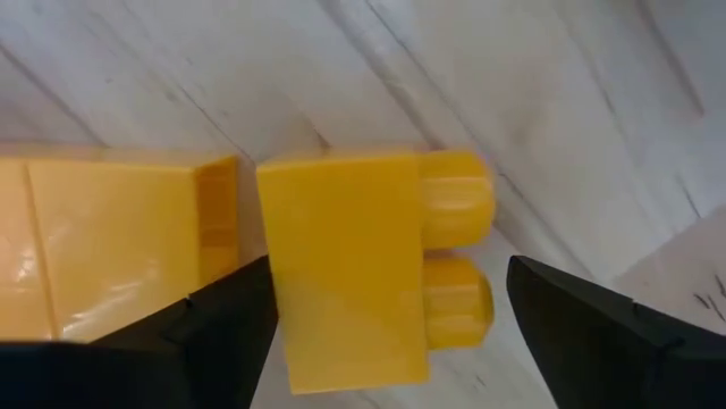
Query: If motion from the yellow-orange two-stud block at (x=379, y=302)'s position to the yellow block at (x=134, y=215)'s position continued one more equal step, would it end up to the right or left of the yellow block at (x=134, y=215)?
[A] right
[B] left
Result: B
Query: Suppose a light puff of air blows the yellow-orange two-stud block at (x=379, y=302) slightly toward the camera's right. Do the yellow-orange two-stud block at (x=379, y=302) and the yellow block at (x=134, y=215) end up closer together or further apart?
[A] closer together
[B] further apart
Result: B
Query: If the photo were read like a map with north at the top, which of the yellow block at (x=134, y=215) or the yellow-orange two-stud block at (x=379, y=302) would be further north?
[A] the yellow-orange two-stud block
[B] the yellow block
Result: B
